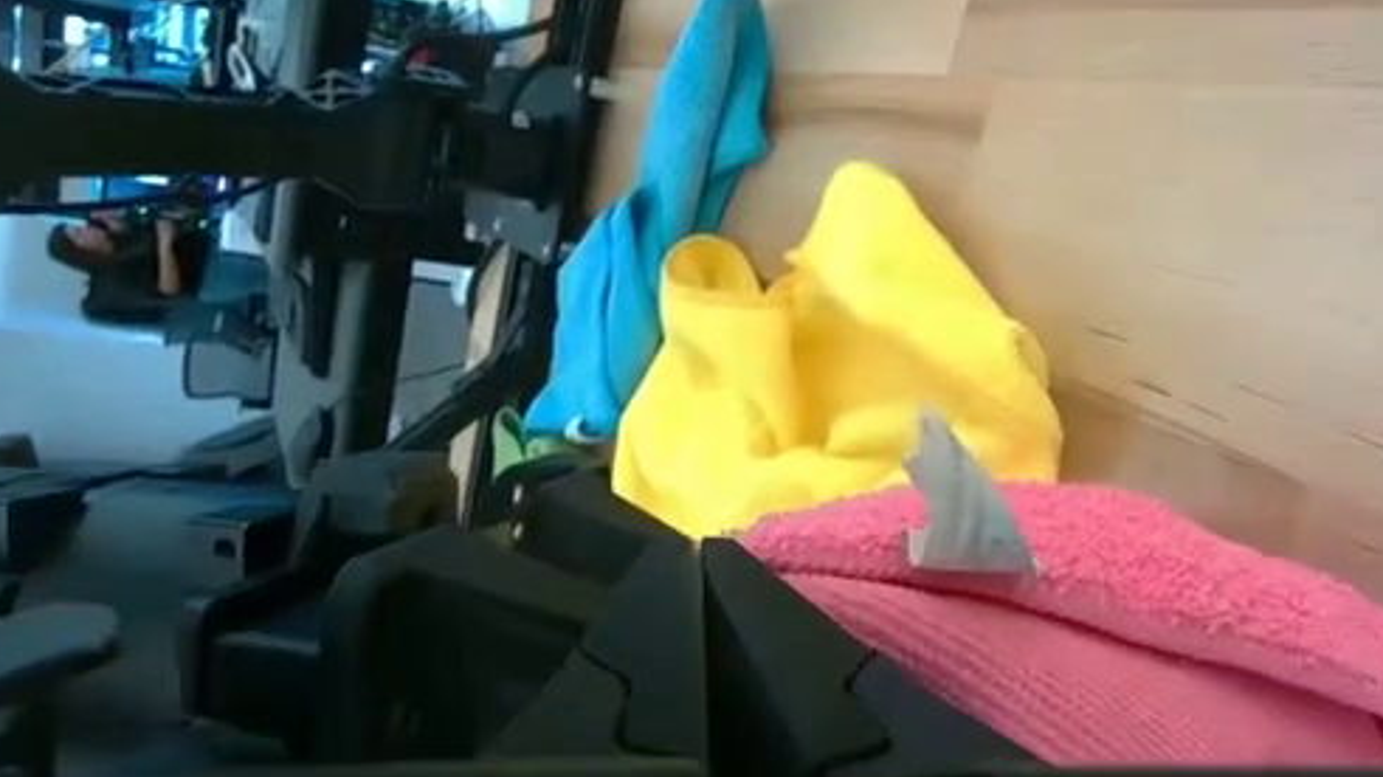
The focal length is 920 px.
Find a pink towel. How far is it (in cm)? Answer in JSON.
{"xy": [1178, 651], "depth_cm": 13.0}
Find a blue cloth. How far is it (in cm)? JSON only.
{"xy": [702, 139], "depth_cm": 42.2}
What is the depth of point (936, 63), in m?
0.336
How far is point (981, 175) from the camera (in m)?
0.313
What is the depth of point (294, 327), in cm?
95.0
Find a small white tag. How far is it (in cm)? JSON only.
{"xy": [973, 541], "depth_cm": 13.2}
